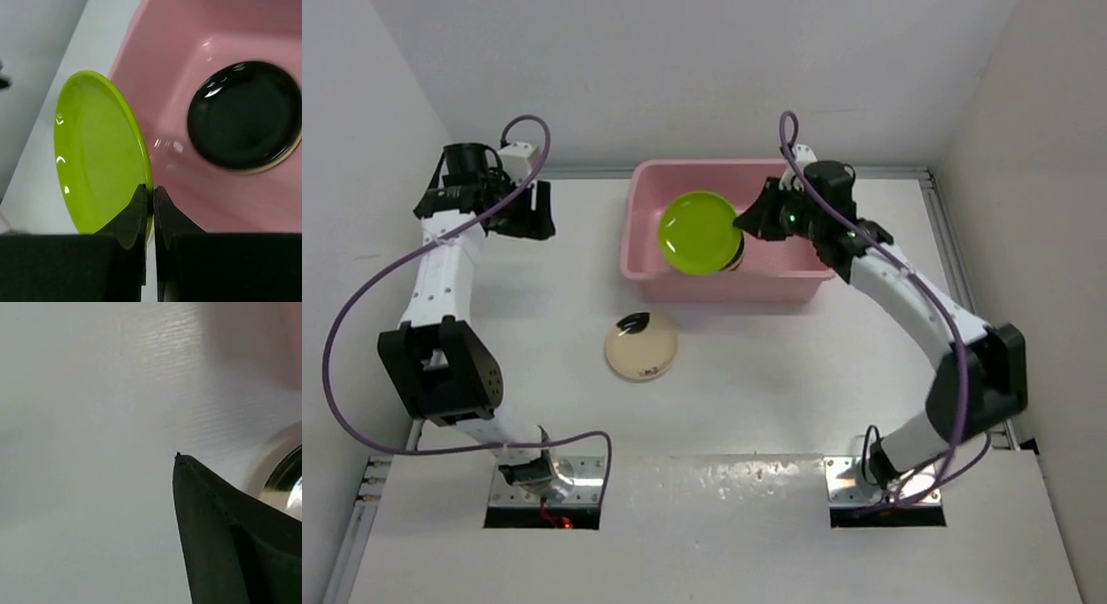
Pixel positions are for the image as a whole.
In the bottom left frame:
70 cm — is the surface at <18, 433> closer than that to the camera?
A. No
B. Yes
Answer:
B. Yes
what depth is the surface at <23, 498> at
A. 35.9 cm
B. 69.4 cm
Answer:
A. 35.9 cm
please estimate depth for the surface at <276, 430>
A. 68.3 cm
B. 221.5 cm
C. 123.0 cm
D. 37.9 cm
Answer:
D. 37.9 cm
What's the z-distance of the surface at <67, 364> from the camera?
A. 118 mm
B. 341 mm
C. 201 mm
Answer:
B. 341 mm
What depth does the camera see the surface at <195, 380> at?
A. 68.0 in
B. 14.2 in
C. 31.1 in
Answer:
B. 14.2 in
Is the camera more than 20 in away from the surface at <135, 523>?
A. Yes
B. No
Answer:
B. No
